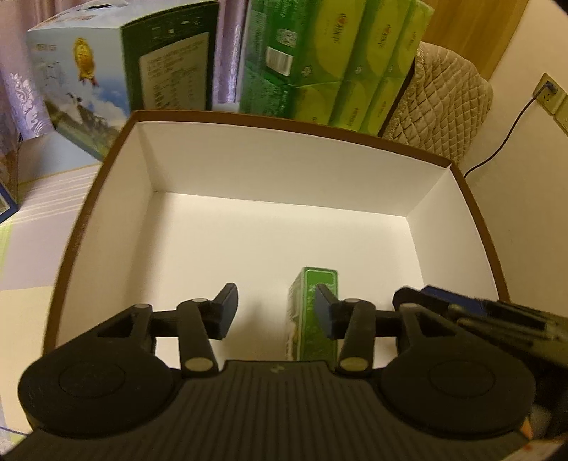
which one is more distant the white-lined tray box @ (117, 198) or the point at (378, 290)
The point at (378, 290) is more distant.

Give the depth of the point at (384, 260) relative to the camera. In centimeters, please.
The camera is 30.2cm from the point at (384, 260).

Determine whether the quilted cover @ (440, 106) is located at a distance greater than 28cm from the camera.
Yes.

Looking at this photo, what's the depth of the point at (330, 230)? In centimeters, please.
31.1cm.

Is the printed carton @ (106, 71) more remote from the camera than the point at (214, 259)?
No.

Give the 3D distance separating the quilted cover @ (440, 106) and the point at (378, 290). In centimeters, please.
Roughly 45.5cm in a straight line.

